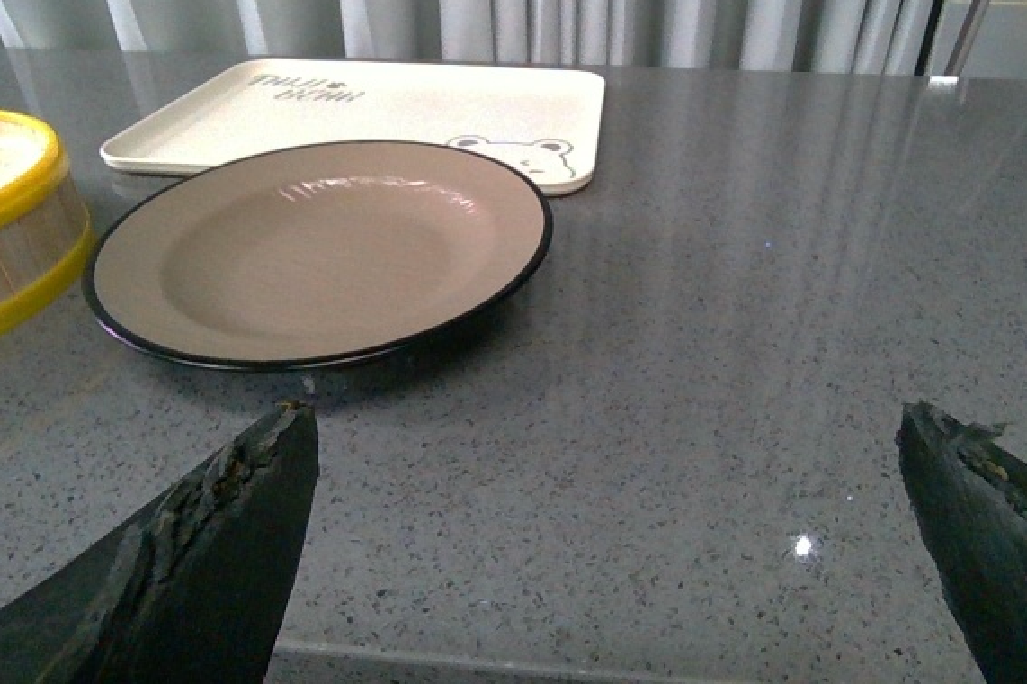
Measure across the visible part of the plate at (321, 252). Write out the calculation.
Physical span ≈ 21.4 cm
Edges: (87, 276), (551, 234)
Span in pixels = sqrt((551 - 87)^2 + (276 - 234)^2) = 466 px
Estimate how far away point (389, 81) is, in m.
0.727
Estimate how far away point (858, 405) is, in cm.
32.0
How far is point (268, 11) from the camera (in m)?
0.811
